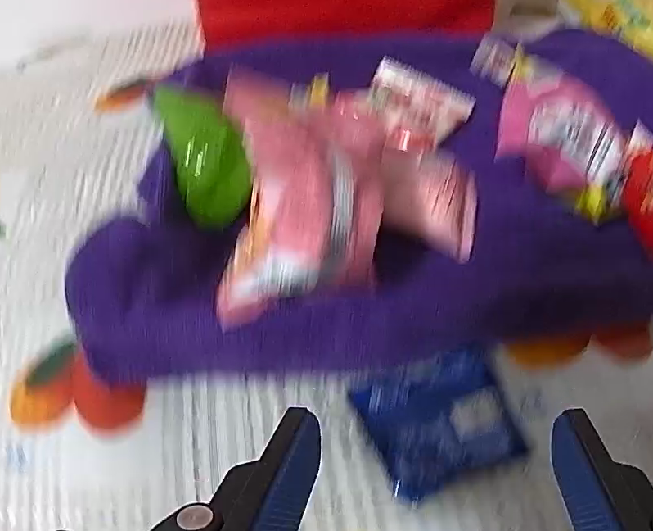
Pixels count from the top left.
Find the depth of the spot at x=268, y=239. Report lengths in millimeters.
192 millimeters.
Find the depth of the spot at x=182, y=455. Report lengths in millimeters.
196 millimeters.
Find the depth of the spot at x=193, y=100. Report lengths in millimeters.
241 millimeters.
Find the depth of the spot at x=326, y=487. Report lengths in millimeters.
187 millimeters.
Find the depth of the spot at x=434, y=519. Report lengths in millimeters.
175 millimeters.
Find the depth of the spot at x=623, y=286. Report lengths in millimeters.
196 millimeters.
